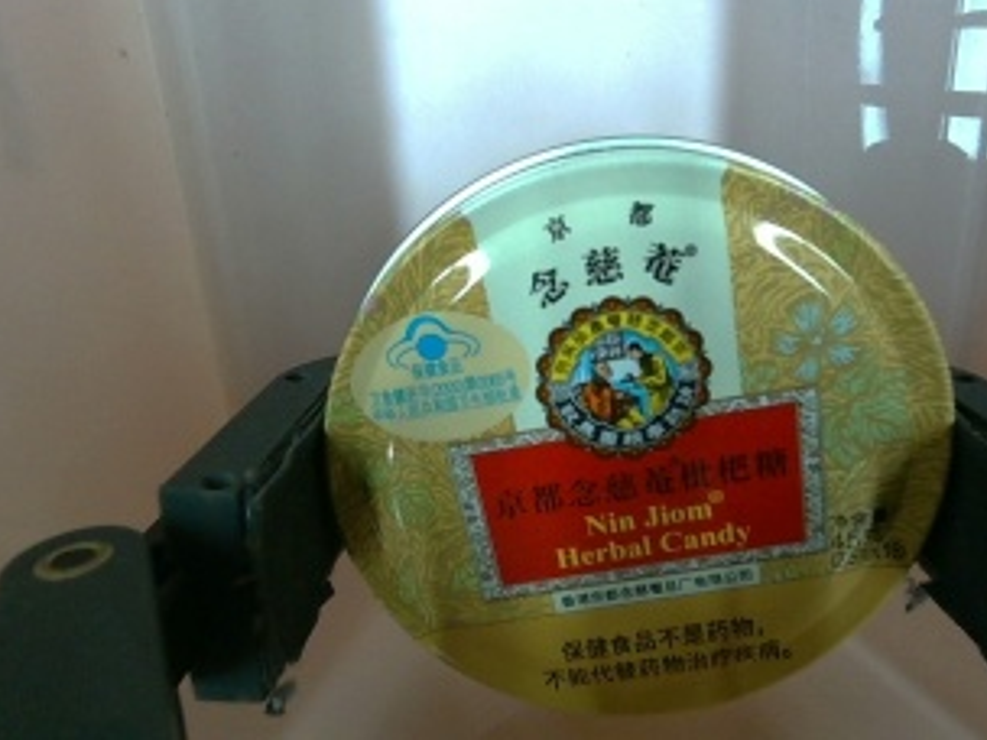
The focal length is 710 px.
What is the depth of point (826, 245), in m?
0.07
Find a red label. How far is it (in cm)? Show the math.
Location: (592, 514)
Endpoints: (489, 524), (803, 471)
Span in pixels = √((803 - 489)² + (524 - 471)²) = 318 px
True span ≈ 3.2 cm
Distance = focal length · true span / span in pixels = 710 · 3.2 / 318 = 7.1 cm
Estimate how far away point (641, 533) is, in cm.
7.3
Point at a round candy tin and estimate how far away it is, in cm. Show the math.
Location: (637, 410)
Endpoints: (425, 641), (845, 221)
Span in pixels = √((845 - 425)² + (641 - 221)²) = 594 px
True span ≈ 6.1 cm
Distance = focal length · true span / span in pixels = 710 · 6.1 / 594 = 7.3 cm
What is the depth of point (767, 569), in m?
0.07
